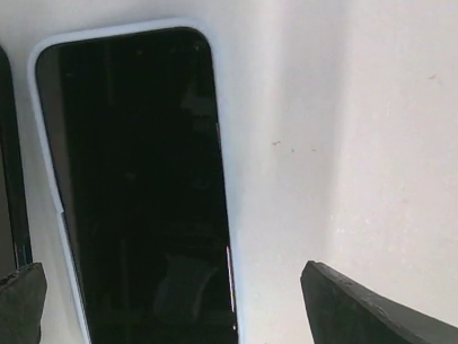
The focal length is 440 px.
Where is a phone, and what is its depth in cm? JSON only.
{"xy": [141, 191], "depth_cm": 18.7}
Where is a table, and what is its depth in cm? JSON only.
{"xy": [402, 112], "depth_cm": 18.0}
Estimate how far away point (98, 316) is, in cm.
20.6
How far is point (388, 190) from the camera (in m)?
0.190
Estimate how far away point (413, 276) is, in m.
0.202
